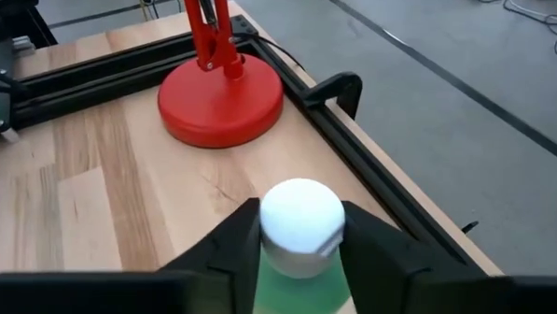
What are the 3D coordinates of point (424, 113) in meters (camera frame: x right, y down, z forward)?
(0.775, -0.231, 1.634)

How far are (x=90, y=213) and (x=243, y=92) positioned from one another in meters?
0.198

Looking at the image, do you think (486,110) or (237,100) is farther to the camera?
(486,110)

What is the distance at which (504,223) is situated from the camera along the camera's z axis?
4.010 feet

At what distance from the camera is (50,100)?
362 mm

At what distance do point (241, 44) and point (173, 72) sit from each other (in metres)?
0.105

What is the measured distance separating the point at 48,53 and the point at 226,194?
38.9 cm

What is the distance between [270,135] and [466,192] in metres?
1.290

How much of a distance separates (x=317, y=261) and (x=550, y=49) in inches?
104.63

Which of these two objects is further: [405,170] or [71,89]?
[405,170]

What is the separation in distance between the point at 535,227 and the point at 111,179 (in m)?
1.509

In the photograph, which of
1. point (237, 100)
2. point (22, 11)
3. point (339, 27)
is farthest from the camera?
point (339, 27)

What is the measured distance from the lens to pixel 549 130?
5.045ft

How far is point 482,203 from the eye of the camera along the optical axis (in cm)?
128.4

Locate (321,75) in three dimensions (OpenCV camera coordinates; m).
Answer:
(0.261, -0.499, 1.871)

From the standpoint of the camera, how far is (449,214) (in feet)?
4.111

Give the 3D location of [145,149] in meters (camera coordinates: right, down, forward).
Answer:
(-0.147, -0.008, 0.330)

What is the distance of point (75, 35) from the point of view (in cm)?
223.2

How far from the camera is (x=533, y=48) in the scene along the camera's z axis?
1.993 m

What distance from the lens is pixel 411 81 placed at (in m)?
1.808

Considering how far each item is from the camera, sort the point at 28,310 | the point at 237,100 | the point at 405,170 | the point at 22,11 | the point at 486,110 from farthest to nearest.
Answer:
the point at 486,110 > the point at 405,170 > the point at 237,100 > the point at 22,11 > the point at 28,310

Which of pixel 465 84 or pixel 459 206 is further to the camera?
pixel 465 84

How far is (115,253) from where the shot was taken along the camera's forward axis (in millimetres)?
257
